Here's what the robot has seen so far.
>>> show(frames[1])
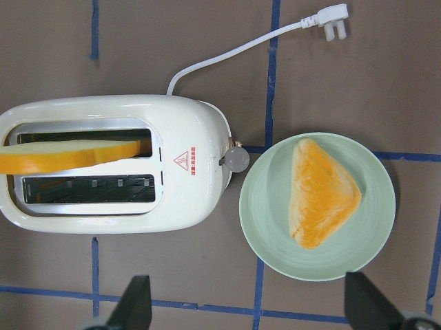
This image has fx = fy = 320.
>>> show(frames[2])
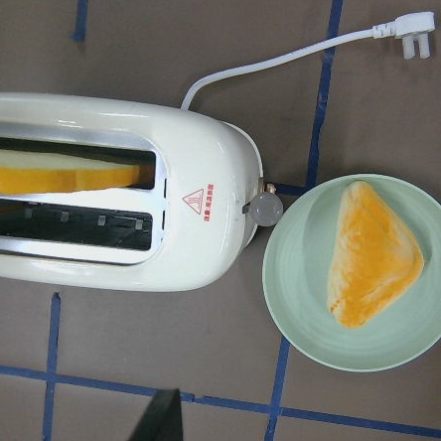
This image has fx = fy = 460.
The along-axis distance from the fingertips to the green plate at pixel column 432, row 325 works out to 29.7 cm.
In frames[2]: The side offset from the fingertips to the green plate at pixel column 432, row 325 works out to 13.6 cm right.
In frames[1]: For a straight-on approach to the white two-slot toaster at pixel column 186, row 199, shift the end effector 4.4 cm left and 1.2 cm up.
